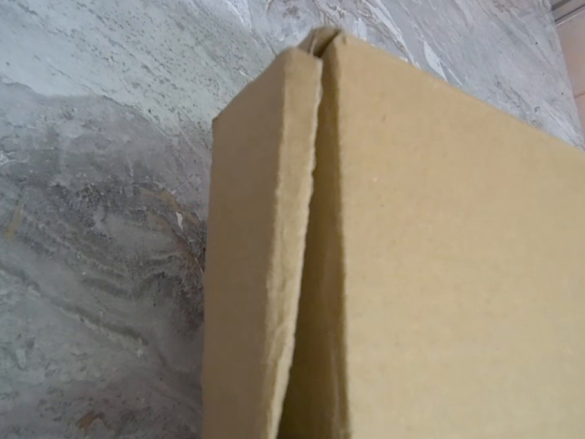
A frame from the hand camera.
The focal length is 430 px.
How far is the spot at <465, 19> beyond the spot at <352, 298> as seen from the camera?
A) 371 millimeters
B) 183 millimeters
A
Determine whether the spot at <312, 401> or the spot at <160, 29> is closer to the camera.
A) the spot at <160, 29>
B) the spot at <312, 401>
B
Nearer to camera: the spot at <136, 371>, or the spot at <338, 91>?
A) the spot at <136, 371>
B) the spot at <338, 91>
B
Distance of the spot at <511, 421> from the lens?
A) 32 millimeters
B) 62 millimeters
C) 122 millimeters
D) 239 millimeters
C
